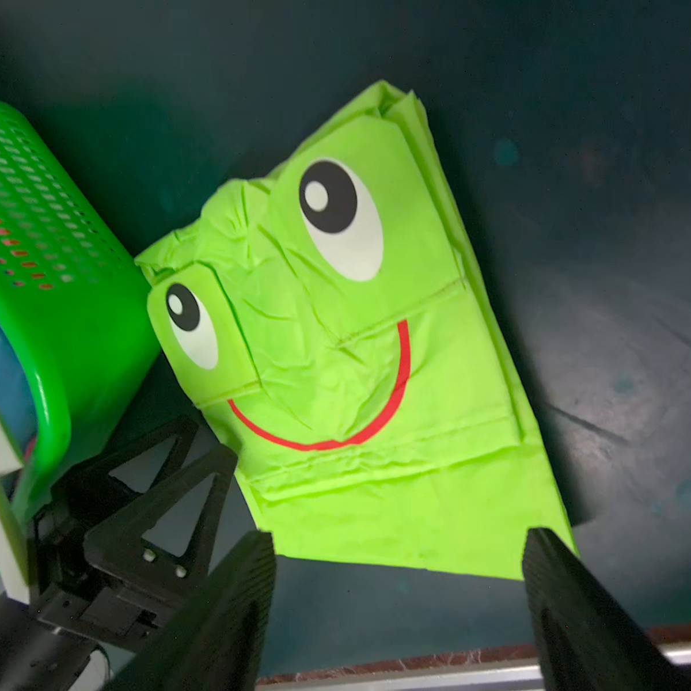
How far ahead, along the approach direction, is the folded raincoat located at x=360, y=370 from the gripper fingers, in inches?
It's 4.1in.
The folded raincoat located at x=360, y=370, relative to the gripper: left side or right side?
From what I can see, left.
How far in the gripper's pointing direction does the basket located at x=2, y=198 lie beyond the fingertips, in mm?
Roughly 166mm.
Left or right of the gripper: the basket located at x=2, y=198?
Pretty sure it's left.
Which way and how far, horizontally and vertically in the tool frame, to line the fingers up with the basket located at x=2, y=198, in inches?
The gripper should go 8.6in left and 2.2in up.
